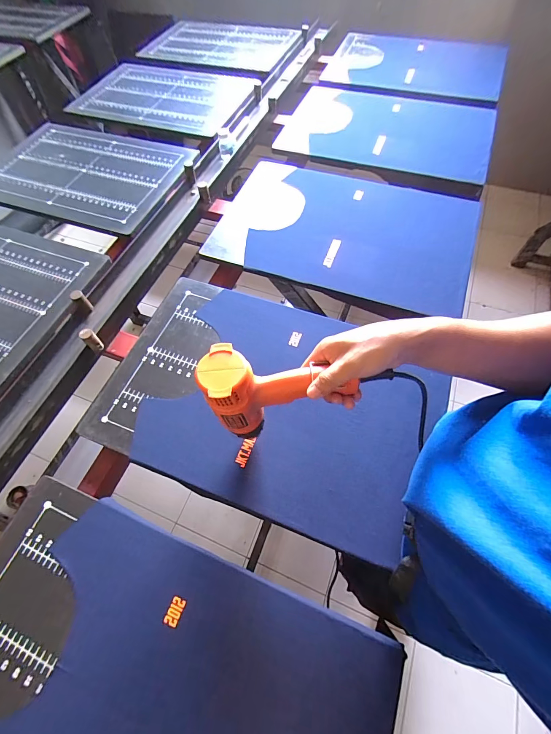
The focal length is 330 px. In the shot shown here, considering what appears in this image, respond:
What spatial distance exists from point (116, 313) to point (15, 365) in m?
0.226

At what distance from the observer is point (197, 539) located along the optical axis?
1.298 meters

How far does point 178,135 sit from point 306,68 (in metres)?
0.572

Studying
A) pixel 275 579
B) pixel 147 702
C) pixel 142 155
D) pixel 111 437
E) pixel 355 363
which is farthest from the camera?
pixel 275 579

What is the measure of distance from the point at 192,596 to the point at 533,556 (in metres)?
0.420

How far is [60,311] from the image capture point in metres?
0.709

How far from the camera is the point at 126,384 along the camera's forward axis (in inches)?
24.37

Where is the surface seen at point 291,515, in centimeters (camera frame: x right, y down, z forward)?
(2.4, 23.3, 51.1)

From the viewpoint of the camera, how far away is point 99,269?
30.87 inches

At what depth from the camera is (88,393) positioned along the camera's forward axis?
160.9 cm

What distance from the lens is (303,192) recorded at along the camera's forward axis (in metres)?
0.937

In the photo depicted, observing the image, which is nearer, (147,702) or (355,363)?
(355,363)

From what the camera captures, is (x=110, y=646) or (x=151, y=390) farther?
(x=151, y=390)

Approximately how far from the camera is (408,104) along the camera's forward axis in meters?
1.191

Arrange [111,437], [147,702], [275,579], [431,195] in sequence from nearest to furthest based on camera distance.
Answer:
1. [147,702]
2. [111,437]
3. [431,195]
4. [275,579]

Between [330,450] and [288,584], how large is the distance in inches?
36.30

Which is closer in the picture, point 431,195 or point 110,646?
point 110,646

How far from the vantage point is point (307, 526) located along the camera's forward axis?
50.3cm

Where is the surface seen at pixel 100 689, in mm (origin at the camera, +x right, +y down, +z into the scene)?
(-227, 419, 406)

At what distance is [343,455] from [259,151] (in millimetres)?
992

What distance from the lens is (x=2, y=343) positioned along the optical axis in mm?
676

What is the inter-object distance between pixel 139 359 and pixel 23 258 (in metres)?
0.480

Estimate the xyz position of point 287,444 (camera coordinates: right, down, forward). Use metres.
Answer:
(0.019, 0.138, 0.582)
